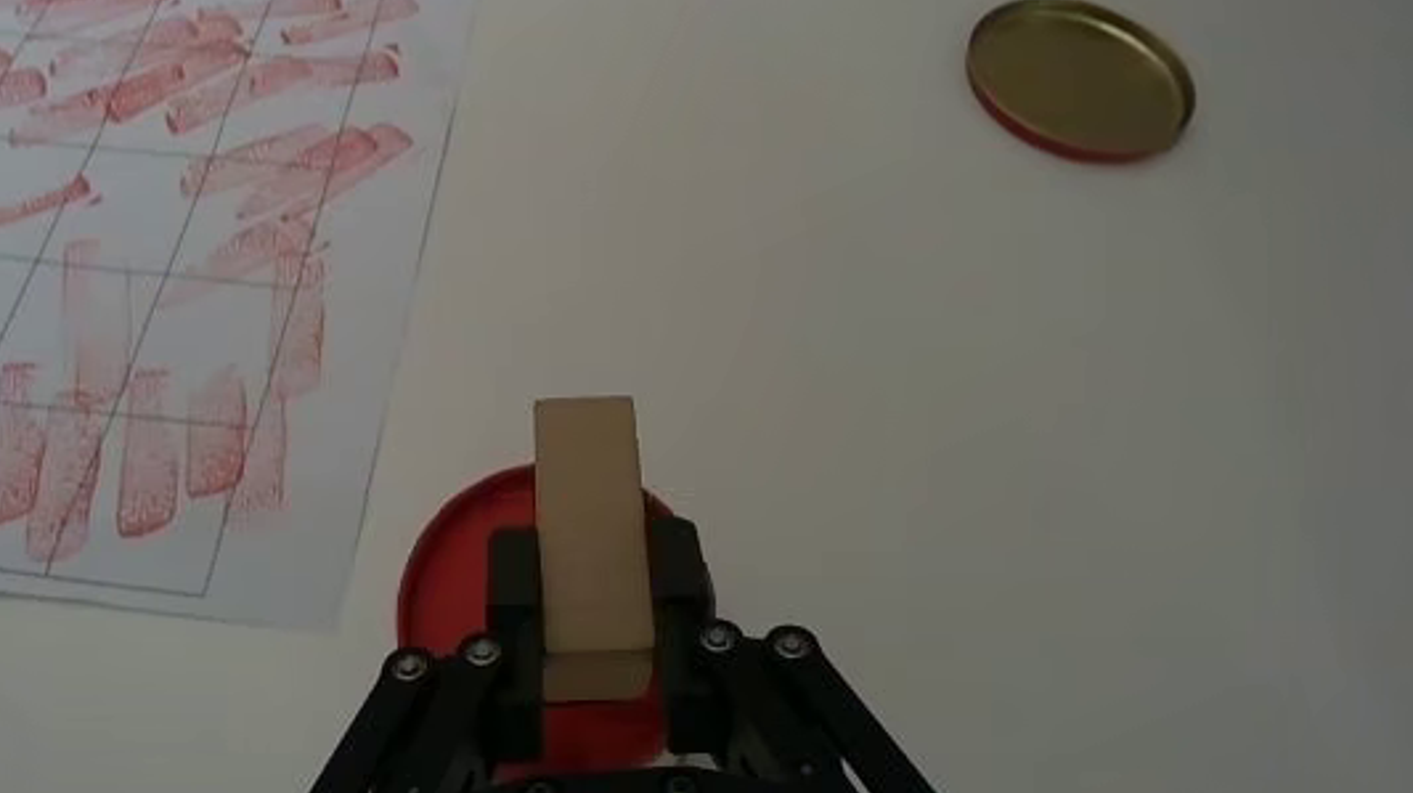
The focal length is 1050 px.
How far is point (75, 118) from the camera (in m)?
0.285
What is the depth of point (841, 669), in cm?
21.2
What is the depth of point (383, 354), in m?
0.249
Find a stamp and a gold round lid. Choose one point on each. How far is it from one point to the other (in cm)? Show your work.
Stamp: at (589, 537), depth ≈ 16.5 cm
Gold round lid: at (1077, 80), depth ≈ 30.7 cm
Gap across the image ≈ 17.9 cm
Depth gap = 30.7 − 16.5 = 14.2 cm
Straight-line distance = √(gap across the image² + depth gap²) = √(17.9² + 14.2²) = 22.8 cm
